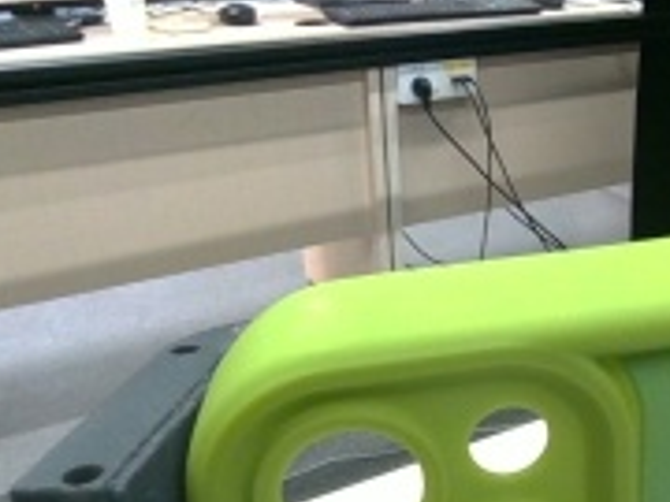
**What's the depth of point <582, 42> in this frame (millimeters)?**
It's roughly 1190 millimeters from the lens.

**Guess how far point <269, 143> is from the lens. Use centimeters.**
It's 160.7 centimeters away.

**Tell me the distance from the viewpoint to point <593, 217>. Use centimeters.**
246.2 centimeters or so.

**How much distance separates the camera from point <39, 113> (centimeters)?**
The depth is 146.6 centimeters.

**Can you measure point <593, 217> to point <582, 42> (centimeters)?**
About 136.3 centimeters apart.

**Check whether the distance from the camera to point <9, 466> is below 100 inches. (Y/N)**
Y

